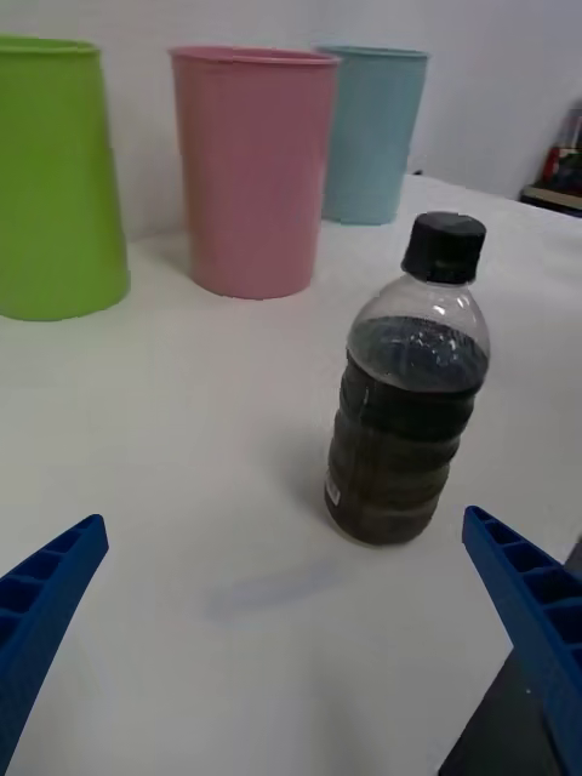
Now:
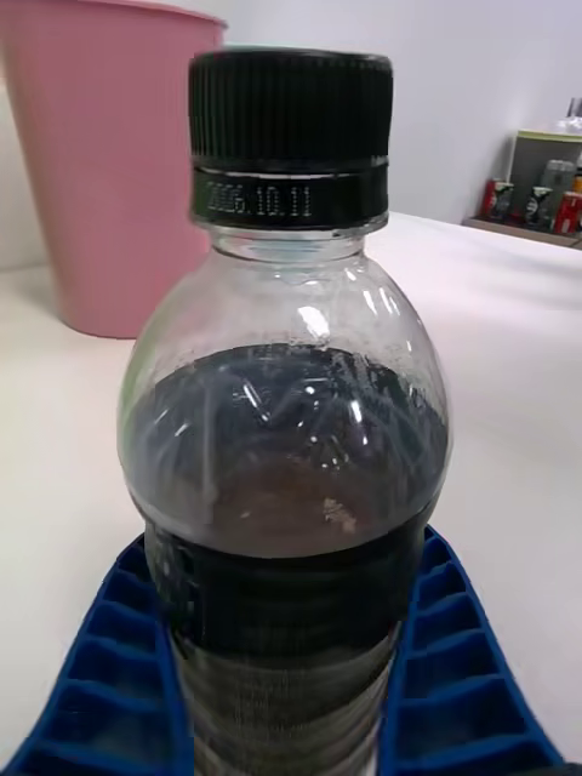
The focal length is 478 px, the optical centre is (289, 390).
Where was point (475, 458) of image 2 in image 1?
[506, 396]
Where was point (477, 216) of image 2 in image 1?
[537, 183]
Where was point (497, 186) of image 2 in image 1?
[561, 152]
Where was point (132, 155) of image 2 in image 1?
[269, 166]
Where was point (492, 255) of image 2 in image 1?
[543, 233]
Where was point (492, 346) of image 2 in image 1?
[531, 316]
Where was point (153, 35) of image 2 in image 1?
[294, 82]
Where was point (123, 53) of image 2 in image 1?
[272, 96]
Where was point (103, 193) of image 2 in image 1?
[245, 193]
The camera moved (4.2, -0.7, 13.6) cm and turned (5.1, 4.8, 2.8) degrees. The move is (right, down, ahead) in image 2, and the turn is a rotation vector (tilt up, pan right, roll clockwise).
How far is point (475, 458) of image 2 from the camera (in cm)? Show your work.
In image 1: (506, 396)
Lens distortion: small
Without the rotation = (506, 396) rotated by (-5.1, -4.8, -2.8) degrees = (461, 428)
Parallax in y = 428 - 458 = -30 px
Pixels from centre = 428 - 390 = 38 px
Depth = (focal length * move down - pixels from centre * move ahead) / parallax = (478 * (-0.7) - 38 * 13.6) / (-30) = (-334.6 - 516.8) / (-30) = -851.4 / (-30) = 28.4 cm
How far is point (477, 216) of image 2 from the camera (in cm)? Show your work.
In image 1: (537, 183)
Lens distortion: small
Without the rotation = (537, 183) rotated by (-5.1, -4.8, -2.8) degrees = (472, 228)
Parallax in y = 228 - 216 = 12 px
Pixels from centre = 228 - 390 = -162 px
Depth = (focal length * move down - pixels from centre * move ahead) / parallax = (478 * (-0.7) - (-162) * 13.6) / 12 = (-334.6 - (-2203.2)) / 12 = 1868.6 / 12 = 155.7 cm
